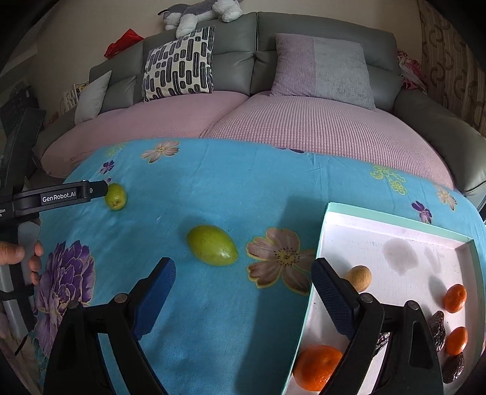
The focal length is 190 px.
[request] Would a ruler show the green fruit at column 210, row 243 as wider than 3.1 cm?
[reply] yes
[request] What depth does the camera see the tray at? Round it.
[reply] 18 cm
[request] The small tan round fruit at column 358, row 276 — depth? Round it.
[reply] 13 cm
